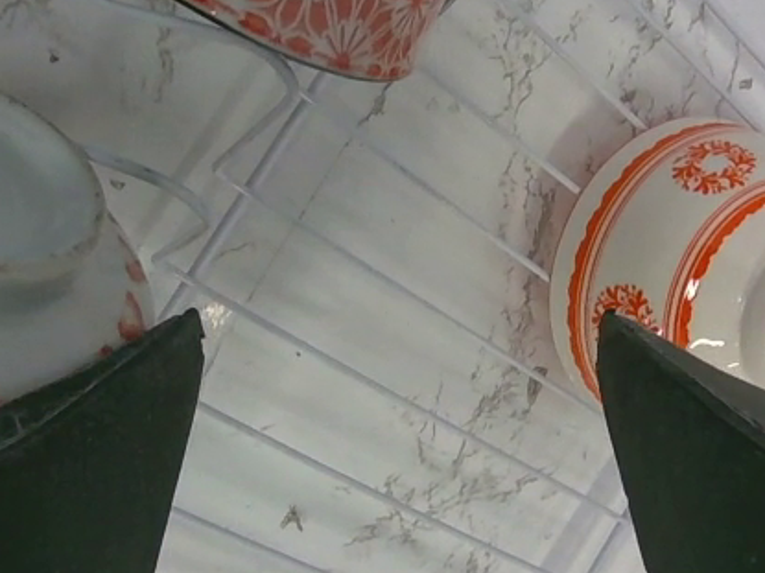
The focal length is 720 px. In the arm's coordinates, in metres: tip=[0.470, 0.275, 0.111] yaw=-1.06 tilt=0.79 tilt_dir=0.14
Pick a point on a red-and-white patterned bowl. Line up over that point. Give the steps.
Red-and-white patterned bowl: pixel (705, 234)
Going straight down, the gripper lands at: (300, 258)
Offset right in the image ≈ 0.107 m
Offset up in the image ≈ 0.010 m
Image right, in the arm's axes = (cos(yaw), sin(yaw)) = (cos(-1.06), sin(-1.06)) = (0.489, -0.872)
Image up, in the arm's axes = (-sin(yaw), cos(yaw)) = (0.872, 0.489)
Move = offset right · image right + offset up · image up = 0.107 · (0.489, -0.872) + 0.010 · (0.872, 0.489) = (0.061, -0.088) m
Goal = tip + move = (0.470, 0.275) + (0.061, -0.088) = (0.531, 0.187) m
Length of the move = √(0.061² + (-0.088)²) = 0.107 m
Already lined up (within 0.02 m)? 0.107 ≥ 0.02, so no
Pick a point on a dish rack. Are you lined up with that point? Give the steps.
Dish rack: pixel (400, 502)
Going straight down, the gripper lands at: (300, 258)
Offset right in the image ≈ 0.036 m
Offset up in the image ≈ -0.093 m
Image right, in the arm's axes = (cos(yaw), sin(yaw)) = (cos(-1.06), sin(-1.06)) = (0.489, -0.872)
Image up, in the arm's axes = (-sin(yaw), cos(yaw)) = (0.872, 0.489)
Move = offset right · image right + offset up · image up = 0.036 · (0.489, -0.872) + (-0.093) · (0.872, 0.489) = (-0.063, -0.077) m
Goal = tip + move = (0.470, 0.275) + (-0.063, -0.077) = (0.407, 0.198) m
Length of the move = √((-0.063)² + (-0.077)²) = 0.099 m
Lined up (within 0.02 m)? 0.099 ≥ 0.02, so no
